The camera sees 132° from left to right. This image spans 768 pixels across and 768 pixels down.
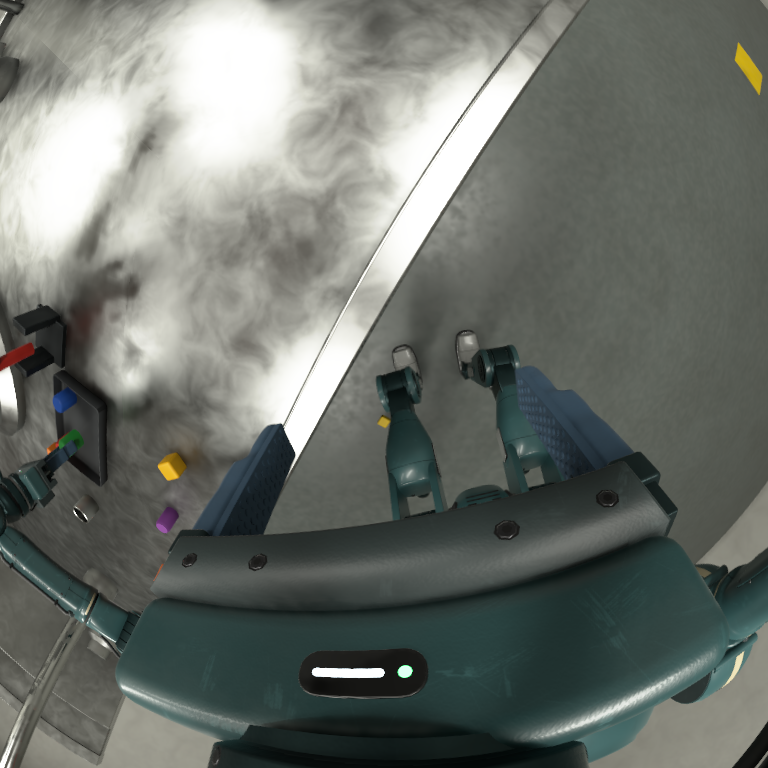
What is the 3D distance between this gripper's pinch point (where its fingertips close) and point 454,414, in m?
1.327

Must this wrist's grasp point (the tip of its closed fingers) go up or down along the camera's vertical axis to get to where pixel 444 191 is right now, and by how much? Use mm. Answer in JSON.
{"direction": "up", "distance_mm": 203}

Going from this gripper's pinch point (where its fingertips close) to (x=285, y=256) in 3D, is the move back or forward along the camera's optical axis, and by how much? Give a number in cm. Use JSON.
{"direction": "forward", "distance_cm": 19.6}

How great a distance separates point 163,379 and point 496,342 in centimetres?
119.2

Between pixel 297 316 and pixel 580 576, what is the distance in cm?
37.8

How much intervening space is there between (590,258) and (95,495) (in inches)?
71.77

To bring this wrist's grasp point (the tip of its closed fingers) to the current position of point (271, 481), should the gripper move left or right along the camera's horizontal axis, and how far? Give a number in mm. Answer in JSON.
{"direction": "left", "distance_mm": 54}

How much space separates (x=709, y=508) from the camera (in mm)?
1769

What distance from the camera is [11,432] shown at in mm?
456

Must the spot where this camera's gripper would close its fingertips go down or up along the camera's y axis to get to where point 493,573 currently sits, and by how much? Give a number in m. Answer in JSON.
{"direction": "down", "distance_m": 0.016}

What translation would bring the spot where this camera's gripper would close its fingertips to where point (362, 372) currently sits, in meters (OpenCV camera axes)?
(-0.096, -0.062, 1.221)

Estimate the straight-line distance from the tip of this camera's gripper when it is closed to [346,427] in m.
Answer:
1.354

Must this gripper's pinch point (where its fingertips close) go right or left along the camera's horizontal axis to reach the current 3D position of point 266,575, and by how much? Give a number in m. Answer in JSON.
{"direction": "left", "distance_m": 0.030}

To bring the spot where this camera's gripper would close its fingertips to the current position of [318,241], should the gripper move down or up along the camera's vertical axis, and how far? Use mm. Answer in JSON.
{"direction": "up", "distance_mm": 172}

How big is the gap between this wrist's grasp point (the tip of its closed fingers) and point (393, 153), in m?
0.300

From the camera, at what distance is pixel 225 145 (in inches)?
11.45

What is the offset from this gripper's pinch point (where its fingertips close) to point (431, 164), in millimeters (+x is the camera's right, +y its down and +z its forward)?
(39, -229, 122)

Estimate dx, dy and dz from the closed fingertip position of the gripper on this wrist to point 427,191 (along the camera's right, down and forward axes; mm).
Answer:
(35, -202, 134)

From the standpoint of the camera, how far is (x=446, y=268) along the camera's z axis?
1191mm

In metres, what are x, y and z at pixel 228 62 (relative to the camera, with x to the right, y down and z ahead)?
(-0.192, -0.397, 0.240)
